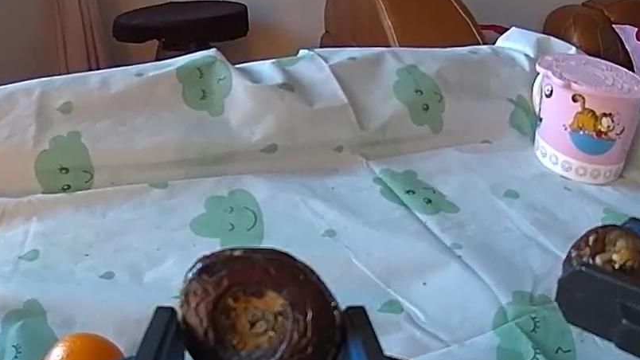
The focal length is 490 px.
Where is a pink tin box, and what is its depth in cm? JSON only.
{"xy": [589, 103], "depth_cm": 29.8}
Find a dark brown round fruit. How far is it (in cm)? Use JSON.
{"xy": [262, 322], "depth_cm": 10.7}
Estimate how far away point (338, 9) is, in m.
1.770
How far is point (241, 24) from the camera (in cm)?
199.1
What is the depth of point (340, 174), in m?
0.340
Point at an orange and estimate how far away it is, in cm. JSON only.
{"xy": [76, 358], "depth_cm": 16.6}
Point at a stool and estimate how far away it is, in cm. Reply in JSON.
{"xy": [186, 27], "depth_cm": 188.6}
